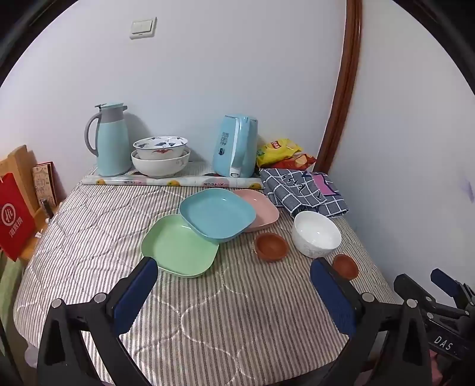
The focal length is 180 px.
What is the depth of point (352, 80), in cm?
50.9
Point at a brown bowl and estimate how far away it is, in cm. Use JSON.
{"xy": [271, 247], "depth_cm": 38.4}
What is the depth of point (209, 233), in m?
0.357
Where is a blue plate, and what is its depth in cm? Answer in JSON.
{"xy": [218, 215], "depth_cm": 39.8}
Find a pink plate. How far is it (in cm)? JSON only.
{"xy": [267, 213], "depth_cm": 47.2}
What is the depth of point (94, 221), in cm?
35.5
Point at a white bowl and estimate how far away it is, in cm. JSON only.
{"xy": [315, 236], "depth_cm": 41.2}
